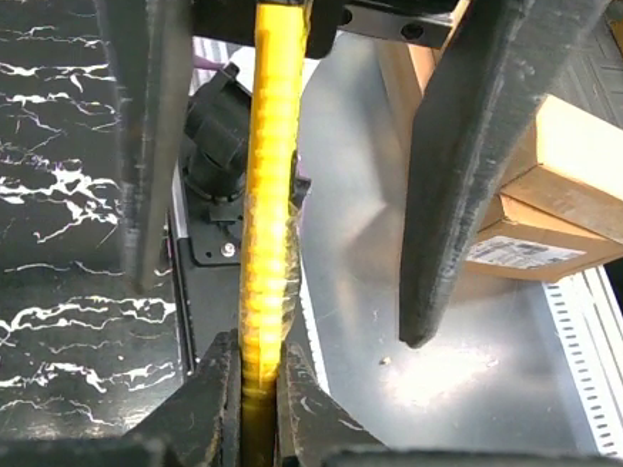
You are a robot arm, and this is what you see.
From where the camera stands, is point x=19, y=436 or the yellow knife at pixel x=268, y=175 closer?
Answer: Looking at point x=19, y=436 and the yellow knife at pixel x=268, y=175, the camera sits closer to the yellow knife at pixel x=268, y=175.
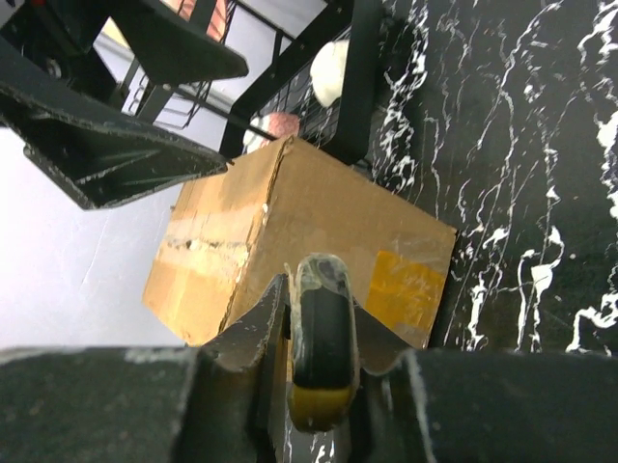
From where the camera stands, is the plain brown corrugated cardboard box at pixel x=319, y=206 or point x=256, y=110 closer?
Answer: Looking at the plain brown corrugated cardboard box at pixel x=319, y=206 and point x=256, y=110, the camera sits closer to the plain brown corrugated cardboard box at pixel x=319, y=206.
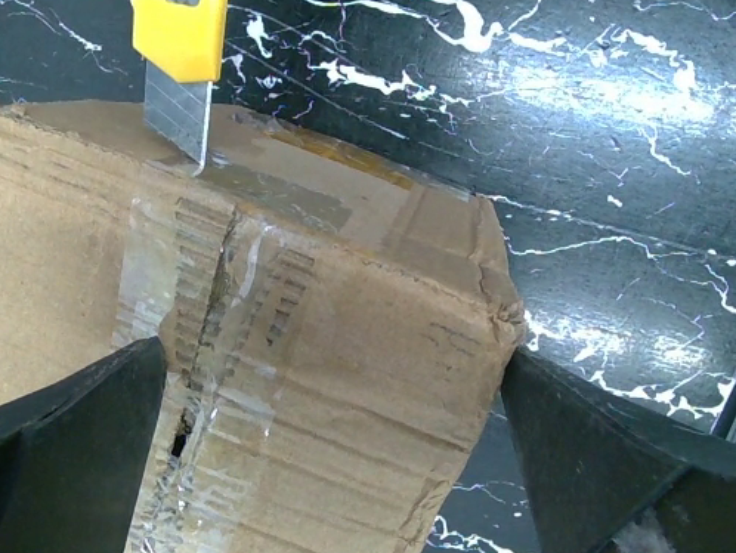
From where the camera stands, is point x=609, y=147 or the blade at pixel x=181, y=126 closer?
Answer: Looking at point x=609, y=147 and the blade at pixel x=181, y=126, the camera sits closer to the blade at pixel x=181, y=126.
